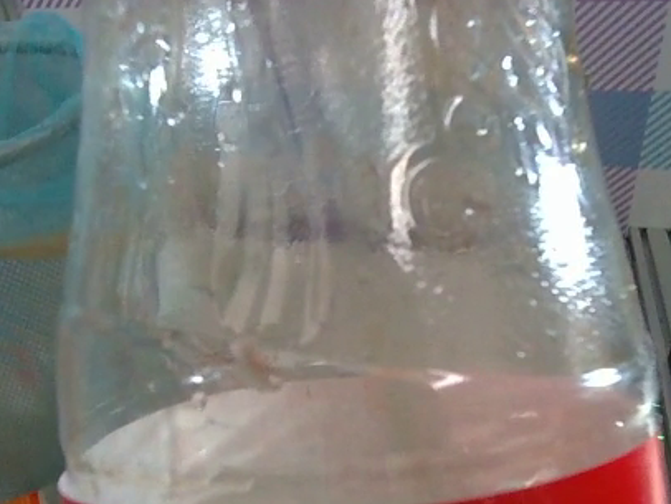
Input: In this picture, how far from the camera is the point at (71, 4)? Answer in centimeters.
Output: 77.0cm
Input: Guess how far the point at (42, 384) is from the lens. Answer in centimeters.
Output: 41.4cm
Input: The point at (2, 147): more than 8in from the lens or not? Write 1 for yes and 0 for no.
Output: 1
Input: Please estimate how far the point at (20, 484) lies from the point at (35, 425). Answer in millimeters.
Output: 57mm
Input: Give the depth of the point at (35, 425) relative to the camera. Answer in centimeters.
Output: 42.7cm
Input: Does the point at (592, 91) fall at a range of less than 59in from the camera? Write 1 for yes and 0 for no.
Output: 1
